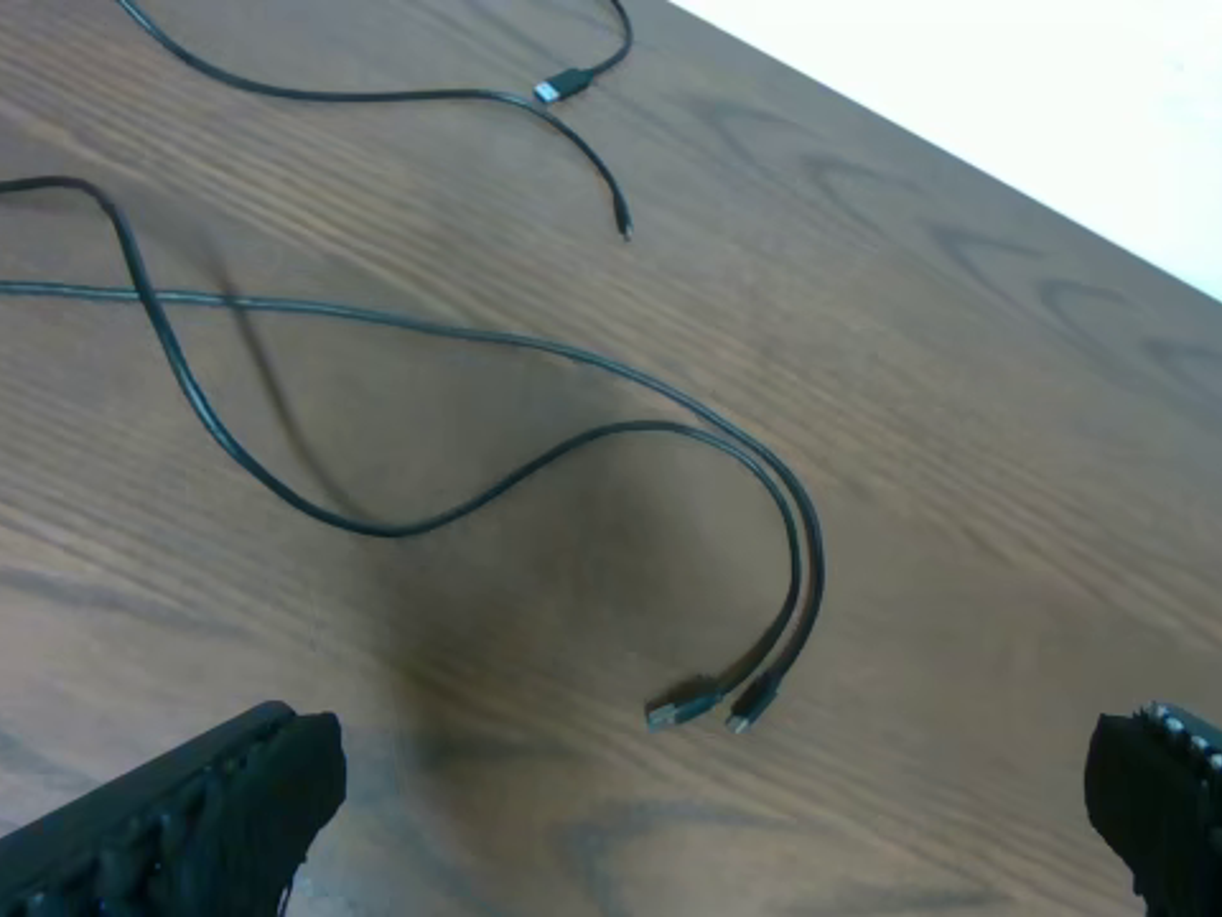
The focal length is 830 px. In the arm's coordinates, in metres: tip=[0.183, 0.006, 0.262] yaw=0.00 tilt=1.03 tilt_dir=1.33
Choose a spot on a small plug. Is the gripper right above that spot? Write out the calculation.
Small plug: pixel (696, 696)
Where the gripper would land: (449, 876)
Error right in the picture ≈ 0.098 m
Error up in the picture ≈ 0.078 m
Picture right, in the arm's axes = (cos(yaw), sin(yaw)) = (cos(0.00), sin(0.00)) = (1.000, 0.000)
Picture up, in the arm's axes = (-sin(yaw), cos(yaw)) = (0.000, 1.000)
Move = error right × picture right + error up × picture up = 0.098 × (1.000, 0.000) + 0.078 × (0.000, 1.000) = (0.098, 0.078) m
Goal = tip + move = (0.183, 0.006) + (0.098, 0.078) = (0.281, 0.084) m
Length of the move = √(0.098² + 0.078²) = 0.125 m
Lined up (within 0.02 m)? 0.125 ≥ 0.02, so no
